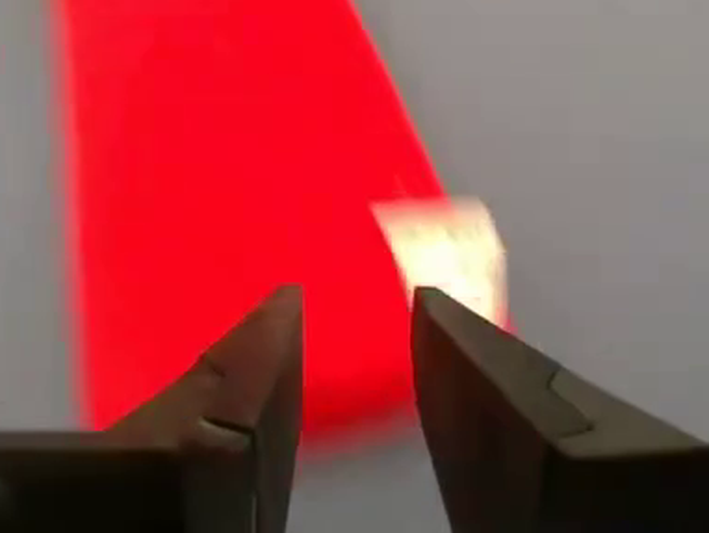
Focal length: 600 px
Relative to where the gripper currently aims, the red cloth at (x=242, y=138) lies 0.034 metres to the left and 0.002 metres up.
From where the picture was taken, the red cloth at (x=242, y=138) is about 0.214 metres away.
